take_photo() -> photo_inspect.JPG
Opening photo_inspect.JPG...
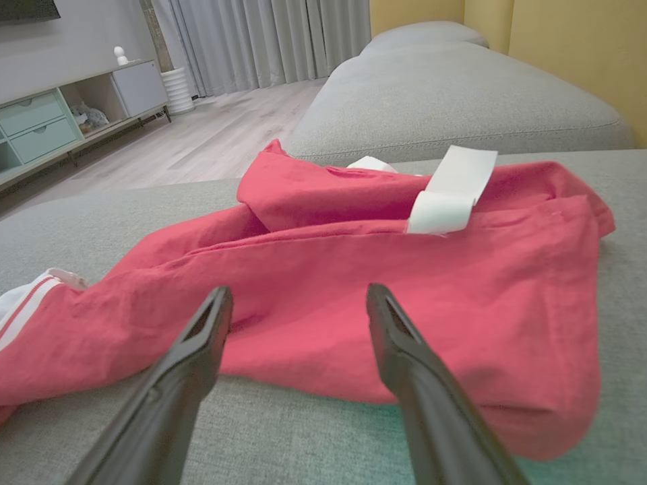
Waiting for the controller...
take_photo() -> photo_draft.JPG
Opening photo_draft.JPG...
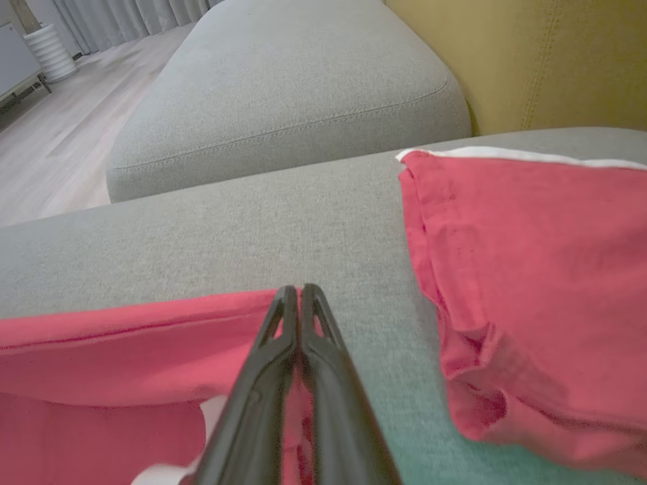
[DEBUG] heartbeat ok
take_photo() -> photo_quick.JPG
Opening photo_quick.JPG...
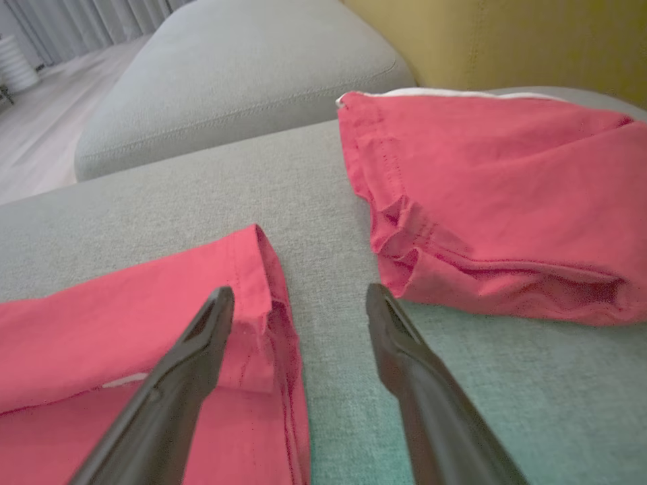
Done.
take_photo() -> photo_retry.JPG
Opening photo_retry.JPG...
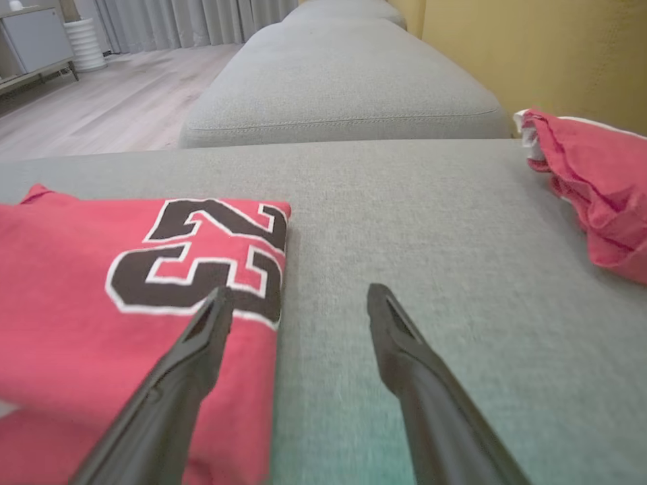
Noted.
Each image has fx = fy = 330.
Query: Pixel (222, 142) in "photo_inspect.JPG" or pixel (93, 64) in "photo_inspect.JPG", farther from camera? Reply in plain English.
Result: Pixel (93, 64) in "photo_inspect.JPG" is more distant.
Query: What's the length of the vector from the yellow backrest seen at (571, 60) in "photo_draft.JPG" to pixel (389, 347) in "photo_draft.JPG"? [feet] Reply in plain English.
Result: It comes to 1.2 feet.
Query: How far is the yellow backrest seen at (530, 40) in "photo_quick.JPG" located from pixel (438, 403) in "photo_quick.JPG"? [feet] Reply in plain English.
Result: Estimated: 1.5 feet.
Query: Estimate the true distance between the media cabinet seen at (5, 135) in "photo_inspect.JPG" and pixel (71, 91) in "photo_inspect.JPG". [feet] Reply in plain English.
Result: About 2.8 feet apart.
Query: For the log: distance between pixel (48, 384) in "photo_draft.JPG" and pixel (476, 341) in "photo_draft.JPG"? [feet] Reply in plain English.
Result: roughly 0.6 feet
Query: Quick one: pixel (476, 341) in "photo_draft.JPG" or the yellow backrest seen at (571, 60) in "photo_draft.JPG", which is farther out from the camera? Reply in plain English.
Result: The yellow backrest seen at (571, 60) in "photo_draft.JPG", by depth.
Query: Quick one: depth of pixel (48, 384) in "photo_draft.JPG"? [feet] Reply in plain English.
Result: 0.4 feet from the camera.
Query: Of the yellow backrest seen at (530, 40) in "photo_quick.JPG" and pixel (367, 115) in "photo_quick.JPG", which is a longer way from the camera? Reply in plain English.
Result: The yellow backrest seen at (530, 40) in "photo_quick.JPG" is further.
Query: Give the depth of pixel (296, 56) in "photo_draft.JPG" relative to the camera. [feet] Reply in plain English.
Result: 1.8 feet or so.
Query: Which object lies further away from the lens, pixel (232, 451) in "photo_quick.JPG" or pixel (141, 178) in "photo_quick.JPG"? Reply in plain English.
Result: Pixel (141, 178) in "photo_quick.JPG" is the farther one.
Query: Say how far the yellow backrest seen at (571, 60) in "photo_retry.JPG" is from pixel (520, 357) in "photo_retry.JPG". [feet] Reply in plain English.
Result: My estimate is 1.6 feet.
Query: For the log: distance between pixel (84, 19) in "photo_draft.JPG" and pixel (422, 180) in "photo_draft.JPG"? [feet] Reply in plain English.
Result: Roughly 13.7 feet.
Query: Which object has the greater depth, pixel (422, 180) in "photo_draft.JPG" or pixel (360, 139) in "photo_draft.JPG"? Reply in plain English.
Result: Pixel (360, 139) in "photo_draft.JPG" is deeper.
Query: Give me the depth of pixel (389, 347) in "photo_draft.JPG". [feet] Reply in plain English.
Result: It's 0.5 feet away.
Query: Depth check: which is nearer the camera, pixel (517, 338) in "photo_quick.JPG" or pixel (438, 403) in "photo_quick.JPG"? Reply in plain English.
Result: Pixel (438, 403) in "photo_quick.JPG", by the look of it.
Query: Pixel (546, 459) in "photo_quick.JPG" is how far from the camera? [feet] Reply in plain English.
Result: Looks like 0.4 feet.
